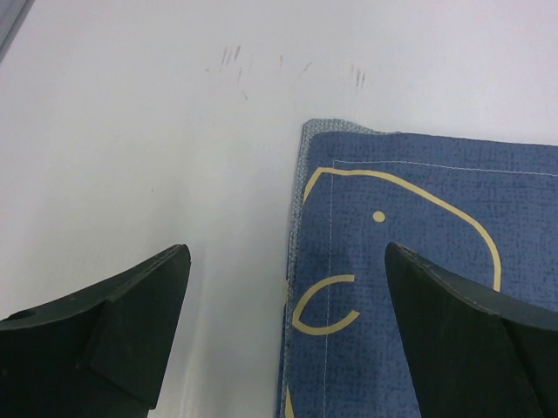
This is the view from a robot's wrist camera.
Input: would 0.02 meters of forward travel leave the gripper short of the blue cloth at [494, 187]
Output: Yes
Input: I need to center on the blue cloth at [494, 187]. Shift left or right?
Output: right
